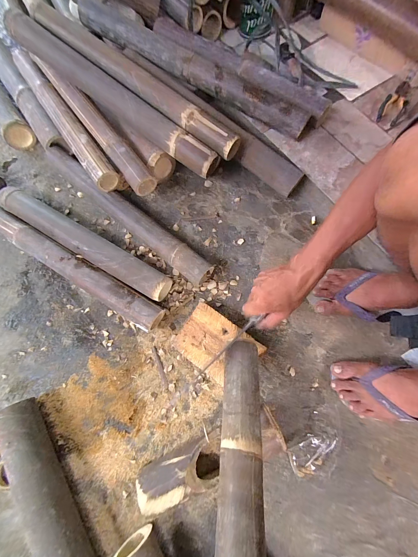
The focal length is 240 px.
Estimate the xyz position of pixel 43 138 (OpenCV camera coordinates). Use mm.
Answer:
(-428, -361, 619)

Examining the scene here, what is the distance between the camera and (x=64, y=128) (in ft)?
1.921

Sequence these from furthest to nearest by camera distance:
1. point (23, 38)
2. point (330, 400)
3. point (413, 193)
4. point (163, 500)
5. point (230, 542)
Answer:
point (23, 38) > point (330, 400) > point (163, 500) > point (230, 542) > point (413, 193)

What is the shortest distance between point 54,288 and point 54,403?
258mm

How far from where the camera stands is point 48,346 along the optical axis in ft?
1.791

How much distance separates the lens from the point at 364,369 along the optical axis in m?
0.464

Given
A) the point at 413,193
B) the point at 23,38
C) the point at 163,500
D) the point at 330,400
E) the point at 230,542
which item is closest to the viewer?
the point at 413,193

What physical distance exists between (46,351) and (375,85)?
1.066 meters

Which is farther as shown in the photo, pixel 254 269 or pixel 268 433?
pixel 254 269

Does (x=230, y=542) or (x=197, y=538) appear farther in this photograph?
(x=197, y=538)

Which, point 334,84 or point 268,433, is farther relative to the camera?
point 334,84

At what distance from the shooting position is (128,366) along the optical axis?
0.531 metres

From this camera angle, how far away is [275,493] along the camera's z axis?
46.1 centimetres

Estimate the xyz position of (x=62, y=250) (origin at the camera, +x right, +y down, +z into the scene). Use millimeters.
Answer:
(-339, -66, 553)

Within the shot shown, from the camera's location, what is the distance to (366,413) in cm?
45.5

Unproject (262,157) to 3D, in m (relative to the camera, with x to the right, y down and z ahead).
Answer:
(0.126, -0.284, 0.564)

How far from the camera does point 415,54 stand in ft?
1.748

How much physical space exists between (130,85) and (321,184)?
509 mm

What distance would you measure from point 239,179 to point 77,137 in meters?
0.406

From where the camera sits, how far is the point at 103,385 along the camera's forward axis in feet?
1.708

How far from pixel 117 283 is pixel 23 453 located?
343 mm

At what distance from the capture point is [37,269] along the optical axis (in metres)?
0.597

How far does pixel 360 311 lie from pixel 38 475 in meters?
0.664
